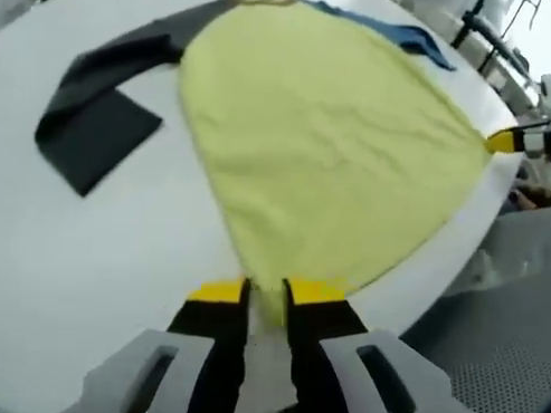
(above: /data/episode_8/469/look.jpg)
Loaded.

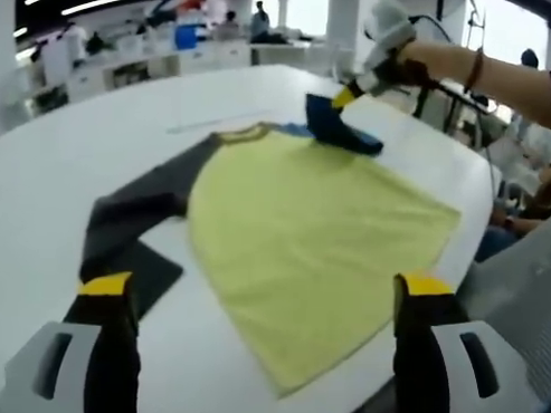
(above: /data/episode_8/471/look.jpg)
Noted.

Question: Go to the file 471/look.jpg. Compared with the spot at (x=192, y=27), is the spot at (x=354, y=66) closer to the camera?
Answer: nope

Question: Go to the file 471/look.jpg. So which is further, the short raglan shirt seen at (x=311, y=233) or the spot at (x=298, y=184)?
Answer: the spot at (x=298, y=184)

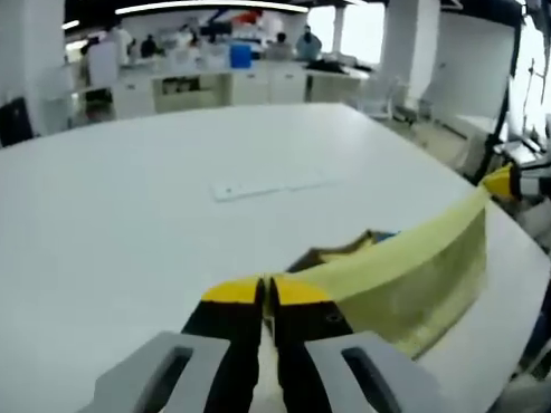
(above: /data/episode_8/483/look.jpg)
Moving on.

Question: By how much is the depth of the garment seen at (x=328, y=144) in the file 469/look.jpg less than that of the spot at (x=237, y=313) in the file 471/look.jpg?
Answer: 3.6 cm

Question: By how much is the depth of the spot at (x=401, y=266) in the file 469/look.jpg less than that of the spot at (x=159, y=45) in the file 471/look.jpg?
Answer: 158.1 cm

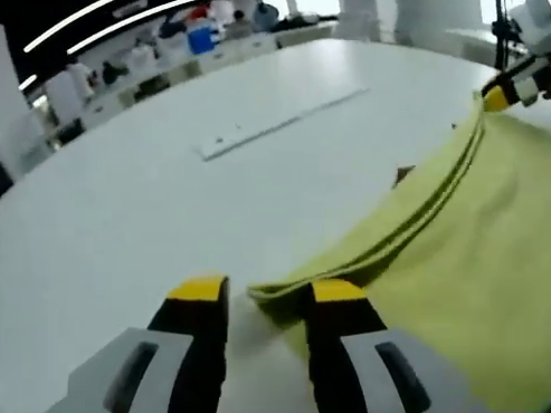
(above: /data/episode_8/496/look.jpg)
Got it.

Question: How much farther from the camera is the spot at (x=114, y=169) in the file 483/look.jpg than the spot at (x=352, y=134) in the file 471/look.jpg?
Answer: 7.0 cm

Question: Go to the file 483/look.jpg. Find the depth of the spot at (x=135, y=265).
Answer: 30.5 cm

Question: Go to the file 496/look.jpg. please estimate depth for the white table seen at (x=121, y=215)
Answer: 20.8 cm

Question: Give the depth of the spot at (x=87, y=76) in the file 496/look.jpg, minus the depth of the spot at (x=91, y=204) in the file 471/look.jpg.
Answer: 225.3 cm

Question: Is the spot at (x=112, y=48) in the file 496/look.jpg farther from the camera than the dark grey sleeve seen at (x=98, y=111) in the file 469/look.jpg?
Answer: yep

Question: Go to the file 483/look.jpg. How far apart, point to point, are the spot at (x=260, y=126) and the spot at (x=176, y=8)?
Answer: 630.5 cm

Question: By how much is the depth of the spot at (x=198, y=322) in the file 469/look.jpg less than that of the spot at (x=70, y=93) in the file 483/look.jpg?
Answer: 132.3 cm

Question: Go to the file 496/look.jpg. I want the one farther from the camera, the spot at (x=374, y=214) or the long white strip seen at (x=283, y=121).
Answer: the long white strip seen at (x=283, y=121)

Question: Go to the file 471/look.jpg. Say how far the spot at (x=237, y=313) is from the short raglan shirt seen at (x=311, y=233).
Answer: 12.9 cm

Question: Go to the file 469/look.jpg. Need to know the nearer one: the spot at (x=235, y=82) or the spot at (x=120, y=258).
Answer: the spot at (x=120, y=258)

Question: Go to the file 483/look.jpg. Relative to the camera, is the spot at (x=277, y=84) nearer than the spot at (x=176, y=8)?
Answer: yep

